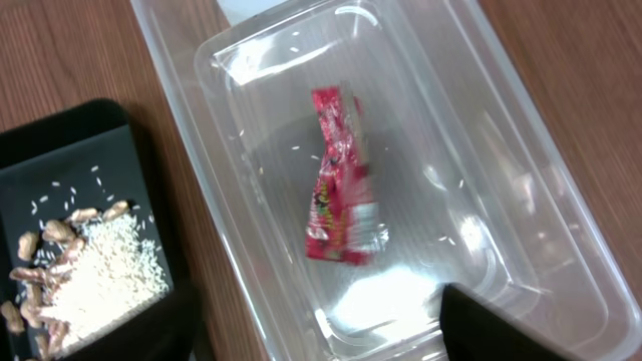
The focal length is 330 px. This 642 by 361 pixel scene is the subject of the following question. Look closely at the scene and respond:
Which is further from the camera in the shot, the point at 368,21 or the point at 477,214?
the point at 368,21

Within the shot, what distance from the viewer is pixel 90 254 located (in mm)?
283

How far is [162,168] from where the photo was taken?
0.296 metres

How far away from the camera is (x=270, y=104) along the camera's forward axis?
0.296 metres

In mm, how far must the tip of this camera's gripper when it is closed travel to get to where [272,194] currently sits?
198

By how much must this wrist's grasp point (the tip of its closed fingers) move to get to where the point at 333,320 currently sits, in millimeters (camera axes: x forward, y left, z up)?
(178, -11, -83)

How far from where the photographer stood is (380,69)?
11.62 inches

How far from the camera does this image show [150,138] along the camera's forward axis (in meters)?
0.300

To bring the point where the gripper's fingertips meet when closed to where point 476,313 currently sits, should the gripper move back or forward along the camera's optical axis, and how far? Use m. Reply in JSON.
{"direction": "back", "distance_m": 0.020}

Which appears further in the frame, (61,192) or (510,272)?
(61,192)

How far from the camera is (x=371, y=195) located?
0.278m

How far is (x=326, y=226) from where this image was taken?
21.8 cm

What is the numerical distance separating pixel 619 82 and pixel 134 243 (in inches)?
17.86

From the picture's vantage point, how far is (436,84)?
0.955ft

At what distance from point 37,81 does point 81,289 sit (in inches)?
8.08

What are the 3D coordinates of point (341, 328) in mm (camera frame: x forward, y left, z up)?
(272, -16, -123)

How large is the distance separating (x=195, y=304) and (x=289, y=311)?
19.9 cm

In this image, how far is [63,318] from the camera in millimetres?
277

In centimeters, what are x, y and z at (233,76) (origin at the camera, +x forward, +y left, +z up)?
(30.2, 8.2, 9.7)

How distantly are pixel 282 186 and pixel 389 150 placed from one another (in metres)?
0.099

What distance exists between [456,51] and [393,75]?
0.205ft

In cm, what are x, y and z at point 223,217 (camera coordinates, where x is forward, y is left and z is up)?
(28.7, 8.7, -3.1)

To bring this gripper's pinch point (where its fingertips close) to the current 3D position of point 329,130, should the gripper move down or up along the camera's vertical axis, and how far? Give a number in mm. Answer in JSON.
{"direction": "up", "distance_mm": 73}

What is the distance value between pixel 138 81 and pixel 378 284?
289 mm
